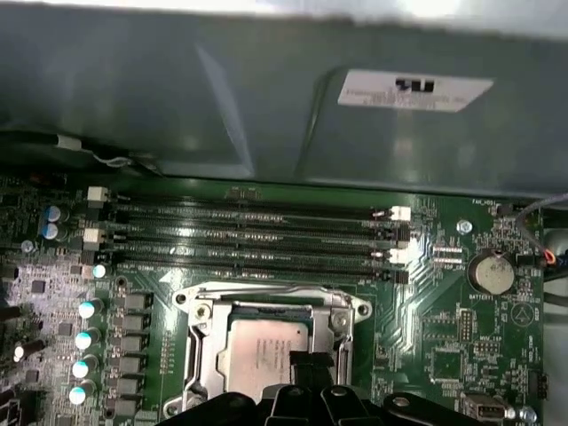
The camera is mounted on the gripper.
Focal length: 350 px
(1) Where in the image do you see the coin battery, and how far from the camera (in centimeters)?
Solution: <489, 274>, 17.8 centimeters
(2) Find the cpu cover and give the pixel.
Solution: <266, 306>
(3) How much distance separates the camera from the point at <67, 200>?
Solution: 18.5 centimeters.
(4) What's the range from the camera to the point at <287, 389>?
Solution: 10.8 centimeters.
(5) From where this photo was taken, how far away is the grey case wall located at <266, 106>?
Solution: 9.2 centimeters.
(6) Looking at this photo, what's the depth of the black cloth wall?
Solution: Black cloth wall not found.
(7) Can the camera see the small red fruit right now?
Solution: Nope.
